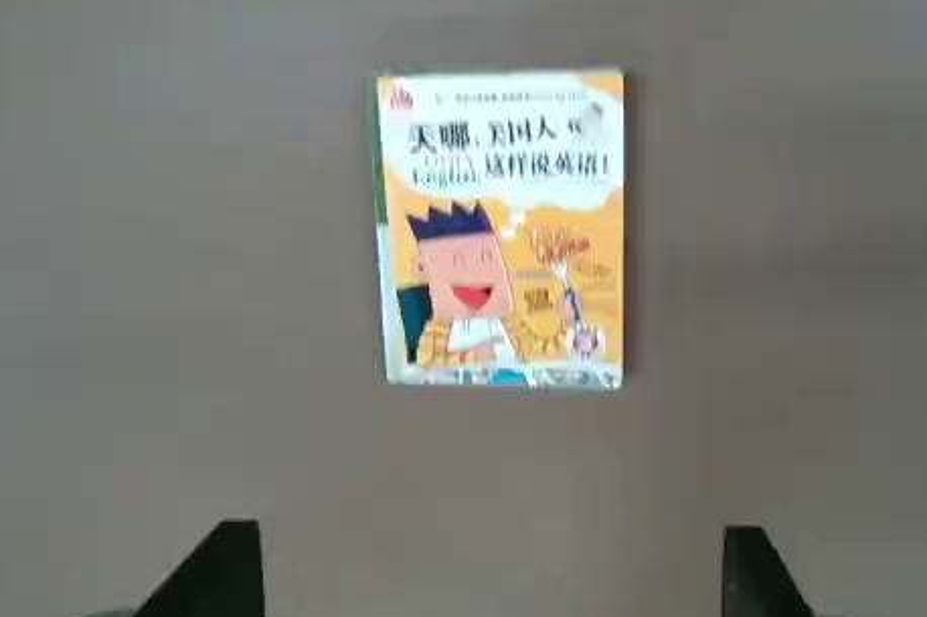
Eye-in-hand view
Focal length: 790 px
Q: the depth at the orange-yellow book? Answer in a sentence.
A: The orange-yellow book appears at a camera distance of 59cm.
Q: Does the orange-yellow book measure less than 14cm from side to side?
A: No.
